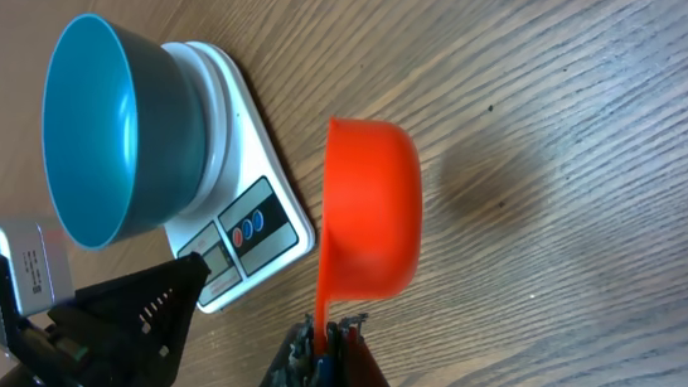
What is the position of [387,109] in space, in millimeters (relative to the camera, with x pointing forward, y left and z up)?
(257, -27, 53)

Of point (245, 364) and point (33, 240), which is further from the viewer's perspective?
point (245, 364)

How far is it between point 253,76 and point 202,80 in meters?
0.043

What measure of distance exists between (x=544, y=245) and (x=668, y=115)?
0.250ft

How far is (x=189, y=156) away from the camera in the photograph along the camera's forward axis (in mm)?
284

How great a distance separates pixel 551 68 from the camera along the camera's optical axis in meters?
0.201

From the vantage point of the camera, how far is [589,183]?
19.3cm

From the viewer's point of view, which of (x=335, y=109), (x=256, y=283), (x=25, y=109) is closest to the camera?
(x=335, y=109)

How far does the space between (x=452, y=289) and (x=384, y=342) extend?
6.2cm

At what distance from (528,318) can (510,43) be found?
142 millimetres

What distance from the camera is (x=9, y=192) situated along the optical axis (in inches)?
29.77

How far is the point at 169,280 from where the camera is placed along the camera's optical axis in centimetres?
25.0

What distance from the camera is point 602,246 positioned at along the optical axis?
0.191 metres

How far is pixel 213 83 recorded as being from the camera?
0.303 meters

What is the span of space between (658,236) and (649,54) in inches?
3.10

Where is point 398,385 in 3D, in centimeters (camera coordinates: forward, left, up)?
(25.9, -3.5, -12.1)

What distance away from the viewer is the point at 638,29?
0.180 metres

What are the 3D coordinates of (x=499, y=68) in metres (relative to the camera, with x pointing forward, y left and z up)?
(0.216, -0.081, 0.065)

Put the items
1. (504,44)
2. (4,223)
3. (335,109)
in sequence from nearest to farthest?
(4,223)
(504,44)
(335,109)

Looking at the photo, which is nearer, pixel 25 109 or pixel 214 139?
pixel 214 139

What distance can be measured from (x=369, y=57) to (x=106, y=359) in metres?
0.223

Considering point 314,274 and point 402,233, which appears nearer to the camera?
point 402,233

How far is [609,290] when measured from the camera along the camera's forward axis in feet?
0.623
